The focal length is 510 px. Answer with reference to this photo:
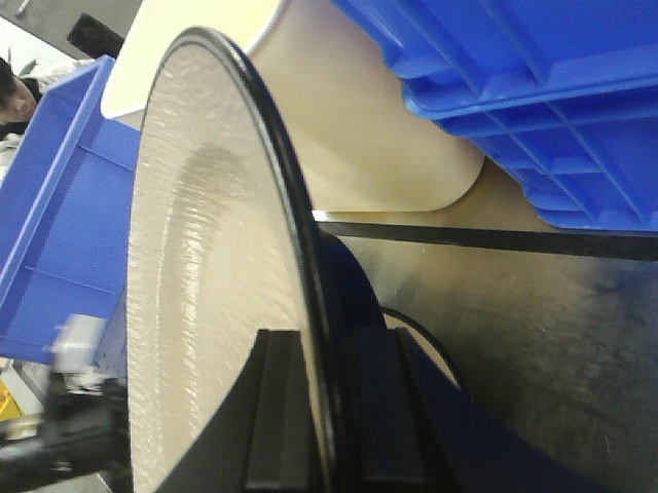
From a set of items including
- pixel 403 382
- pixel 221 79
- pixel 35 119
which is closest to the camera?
pixel 403 382

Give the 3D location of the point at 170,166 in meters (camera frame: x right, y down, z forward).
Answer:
(-0.066, -0.027, 0.214)

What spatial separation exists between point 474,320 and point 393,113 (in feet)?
0.530

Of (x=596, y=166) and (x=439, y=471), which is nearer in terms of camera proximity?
(x=439, y=471)

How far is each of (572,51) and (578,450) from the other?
22.1 cm

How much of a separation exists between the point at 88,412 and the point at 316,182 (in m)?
0.256

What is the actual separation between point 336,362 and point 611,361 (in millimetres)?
268

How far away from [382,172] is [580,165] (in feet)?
0.507

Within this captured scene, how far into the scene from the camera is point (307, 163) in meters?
0.380

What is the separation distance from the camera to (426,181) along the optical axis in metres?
0.395

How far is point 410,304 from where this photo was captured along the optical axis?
41.9 centimetres

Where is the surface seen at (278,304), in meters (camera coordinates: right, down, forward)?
(-0.016, 0.024, 0.167)

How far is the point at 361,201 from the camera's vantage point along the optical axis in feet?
1.464

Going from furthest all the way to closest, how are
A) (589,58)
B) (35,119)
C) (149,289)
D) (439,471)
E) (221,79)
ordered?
(35,119)
(149,289)
(589,58)
(221,79)
(439,471)

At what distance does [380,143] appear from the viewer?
0.351 metres

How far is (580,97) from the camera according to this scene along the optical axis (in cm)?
20.2

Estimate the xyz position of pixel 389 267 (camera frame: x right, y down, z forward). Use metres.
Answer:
(0.054, 0.032, 0.452)

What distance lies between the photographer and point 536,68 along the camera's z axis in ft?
0.618

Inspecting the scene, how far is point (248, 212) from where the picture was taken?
0.184 meters

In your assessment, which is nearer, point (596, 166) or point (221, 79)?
point (221, 79)

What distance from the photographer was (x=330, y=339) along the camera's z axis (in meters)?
0.091

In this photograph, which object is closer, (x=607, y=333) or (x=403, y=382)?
(x=403, y=382)

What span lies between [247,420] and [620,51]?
0.173 m
